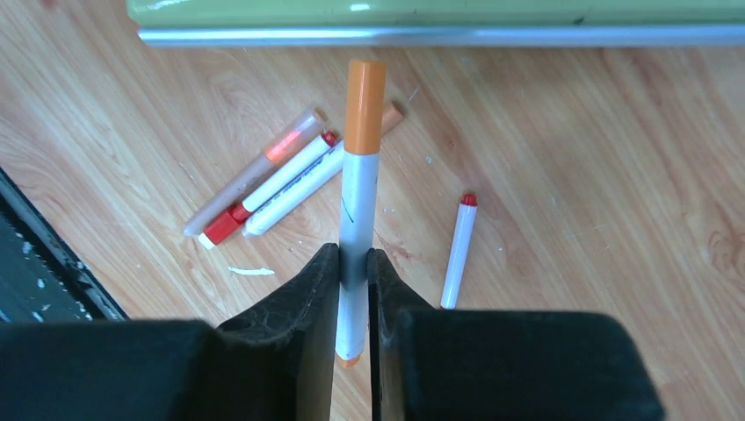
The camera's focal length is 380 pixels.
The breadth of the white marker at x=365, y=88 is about 0.012 meters.
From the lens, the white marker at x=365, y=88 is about 0.120 meters away.
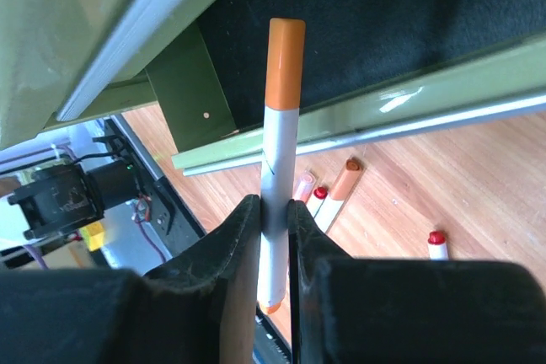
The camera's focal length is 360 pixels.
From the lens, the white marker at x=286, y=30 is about 0.118 meters away.
